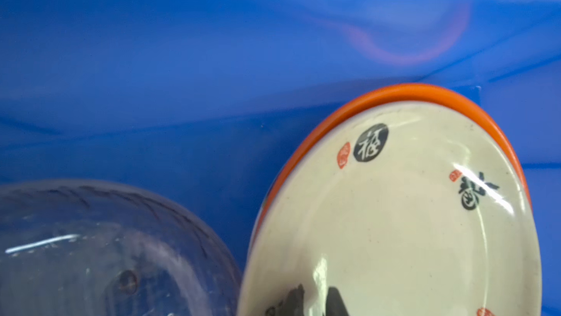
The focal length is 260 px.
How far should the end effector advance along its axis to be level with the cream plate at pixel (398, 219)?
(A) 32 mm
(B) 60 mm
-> (A)
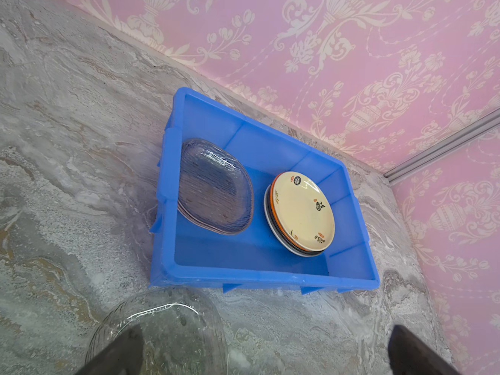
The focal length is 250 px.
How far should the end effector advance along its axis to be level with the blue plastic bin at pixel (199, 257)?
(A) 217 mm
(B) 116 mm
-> (A)
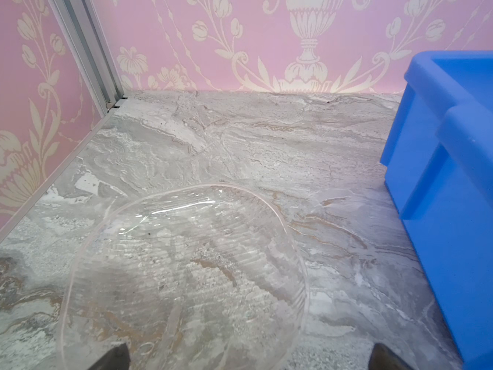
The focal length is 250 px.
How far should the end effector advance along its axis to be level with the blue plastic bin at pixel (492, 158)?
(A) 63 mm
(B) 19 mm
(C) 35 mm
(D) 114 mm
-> (C)
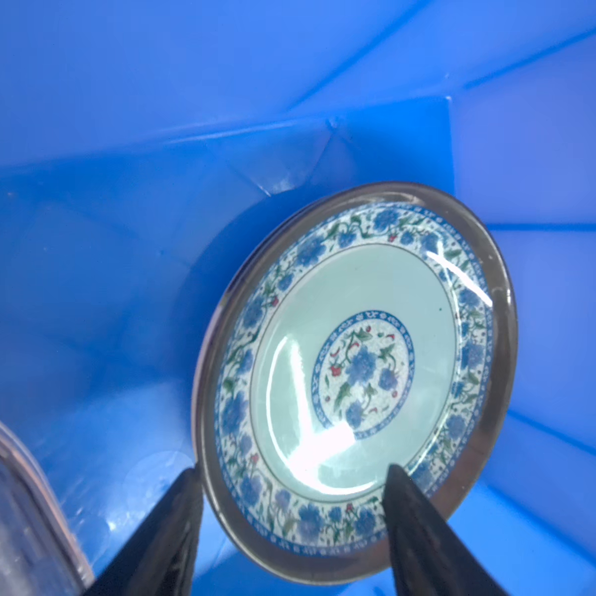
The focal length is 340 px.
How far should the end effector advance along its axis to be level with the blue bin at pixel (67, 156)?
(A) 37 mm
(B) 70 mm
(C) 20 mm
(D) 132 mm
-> (A)
